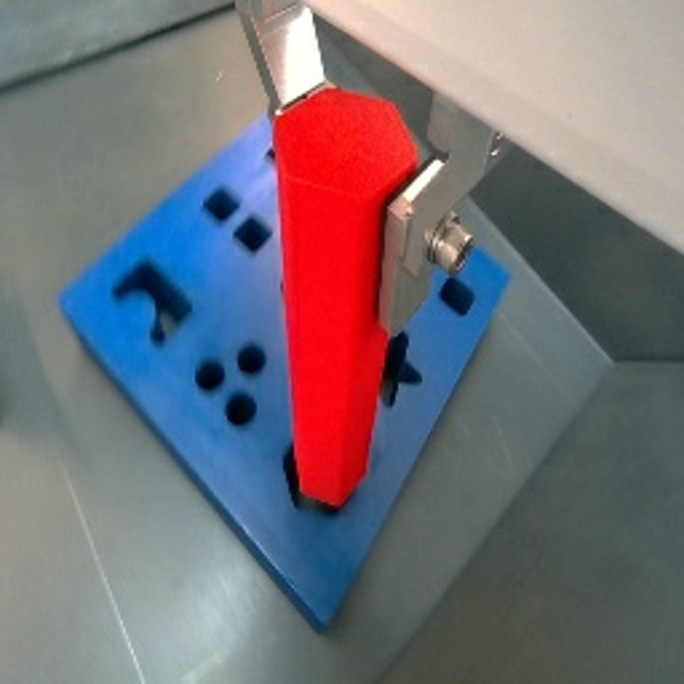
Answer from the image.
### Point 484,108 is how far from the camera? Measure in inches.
The distance between the lens and point 484,108 is 3.0 in.

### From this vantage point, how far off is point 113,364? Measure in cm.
The distance between the lens and point 113,364 is 25.5 cm.

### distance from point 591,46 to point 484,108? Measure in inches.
The distance of point 591,46 from point 484,108 is about 0.7 in.

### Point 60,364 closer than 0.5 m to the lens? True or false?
true

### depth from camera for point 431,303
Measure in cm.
Point 431,303 appears at a camera distance of 29.7 cm.

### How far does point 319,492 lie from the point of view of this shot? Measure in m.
Seen from the camera, point 319,492 lies at a depth of 0.208 m.

